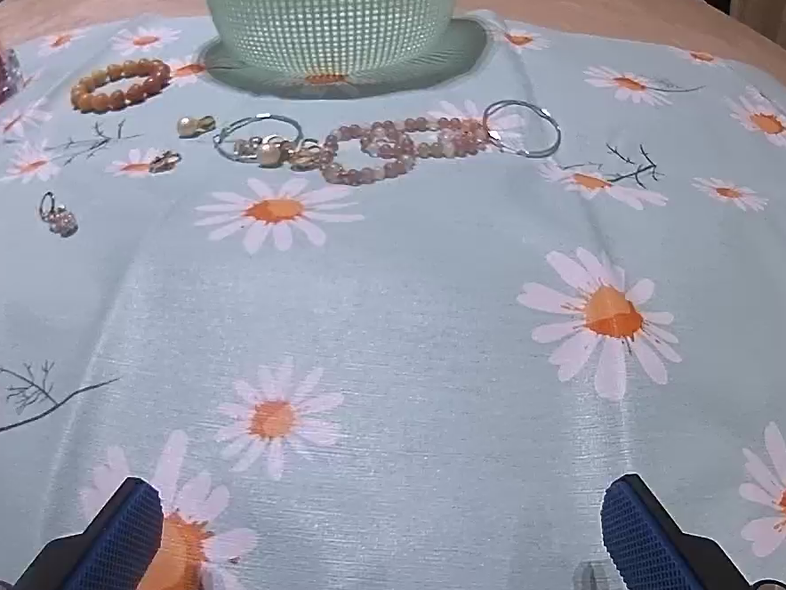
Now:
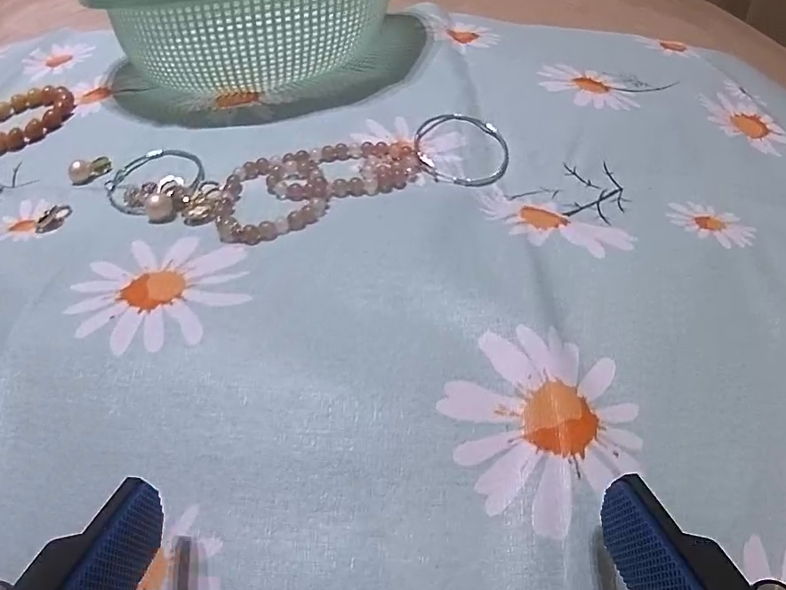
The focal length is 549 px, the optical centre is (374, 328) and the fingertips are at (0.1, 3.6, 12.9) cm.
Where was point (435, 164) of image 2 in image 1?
[500, 138]
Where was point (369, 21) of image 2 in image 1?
[438, 21]
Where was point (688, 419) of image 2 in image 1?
[714, 328]
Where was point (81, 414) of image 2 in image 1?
[216, 297]
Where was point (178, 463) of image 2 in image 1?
[307, 334]
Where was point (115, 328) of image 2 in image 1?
[247, 234]
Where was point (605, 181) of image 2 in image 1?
[641, 159]
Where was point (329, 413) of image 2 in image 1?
[433, 299]
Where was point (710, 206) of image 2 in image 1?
[730, 181]
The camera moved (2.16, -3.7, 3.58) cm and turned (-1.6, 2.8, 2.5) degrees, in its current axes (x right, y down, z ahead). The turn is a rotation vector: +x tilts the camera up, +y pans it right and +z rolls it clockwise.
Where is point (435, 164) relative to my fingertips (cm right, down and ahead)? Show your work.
Same point in image 1: (500, 138)
Lens distortion: too large to triangulate
Depth by eye ≈ 23.1 cm
Right of the camera ≈ 2.7 cm
Down from the camera ≈ -7.1 cm
From the fingertips = (right, down, depth) - fingertips = (2.7, -7.1, 23.1) - (0.1, 3.6, 12.9) = (2.6, -10.7, 10.2) cm
If I closed now, would that point be between the fingertips? no
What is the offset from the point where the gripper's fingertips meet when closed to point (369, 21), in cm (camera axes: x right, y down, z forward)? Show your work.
Same point in image 1: (438, 21)
Lens distortion: too large to triangulate
Depth by eye ≈ 27.5 cm
Right of the camera ≈ -0.3 cm
Down from the camera ≈ -17.3 cm
From the fingertips = (right, down, depth) - fingertips = (-0.3, -17.3, 27.5) - (0.1, 3.6, 12.9) = (-0.4, -20.9, 14.6) cm
If I closed now, would that point be between the fingertips? no
